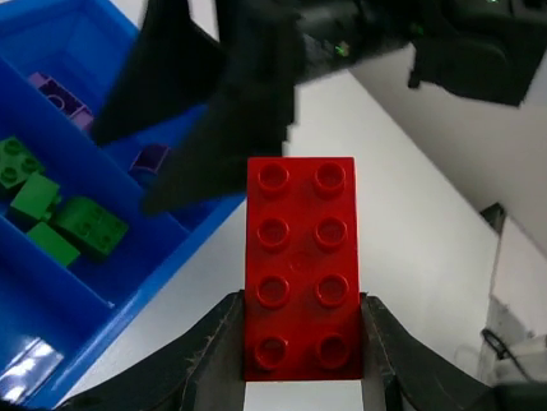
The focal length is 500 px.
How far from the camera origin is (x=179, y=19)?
30.6 cm

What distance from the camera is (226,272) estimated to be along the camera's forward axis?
0.448m

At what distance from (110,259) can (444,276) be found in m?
0.432

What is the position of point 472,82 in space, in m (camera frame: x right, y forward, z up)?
(0.122, 0.301, 0.076)

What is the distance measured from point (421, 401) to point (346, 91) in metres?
0.675

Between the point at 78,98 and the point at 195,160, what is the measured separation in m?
0.223

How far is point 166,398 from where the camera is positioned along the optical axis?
0.073 meters

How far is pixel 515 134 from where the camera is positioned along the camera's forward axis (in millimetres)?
735

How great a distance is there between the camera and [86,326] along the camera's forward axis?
332 mm

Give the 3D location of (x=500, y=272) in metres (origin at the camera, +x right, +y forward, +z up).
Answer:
(0.342, 0.717, -0.100)

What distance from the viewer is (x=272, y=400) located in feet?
1.348

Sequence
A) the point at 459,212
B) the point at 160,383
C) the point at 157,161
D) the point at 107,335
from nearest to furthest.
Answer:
the point at 160,383
the point at 107,335
the point at 157,161
the point at 459,212

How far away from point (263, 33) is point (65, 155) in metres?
0.212

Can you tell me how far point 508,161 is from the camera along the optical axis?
2.506ft

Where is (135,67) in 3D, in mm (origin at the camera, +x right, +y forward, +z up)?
(-80, 308, 80)

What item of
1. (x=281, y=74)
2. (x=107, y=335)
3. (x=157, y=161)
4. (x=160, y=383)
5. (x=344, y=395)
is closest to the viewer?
(x=160, y=383)

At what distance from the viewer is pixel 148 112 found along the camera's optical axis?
12.99 inches

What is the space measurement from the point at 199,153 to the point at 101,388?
19.1cm

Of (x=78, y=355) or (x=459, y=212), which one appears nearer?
(x=78, y=355)

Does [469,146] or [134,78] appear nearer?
[134,78]

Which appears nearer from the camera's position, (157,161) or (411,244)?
(157,161)

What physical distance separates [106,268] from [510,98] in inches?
11.99

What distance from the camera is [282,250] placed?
0.139 m
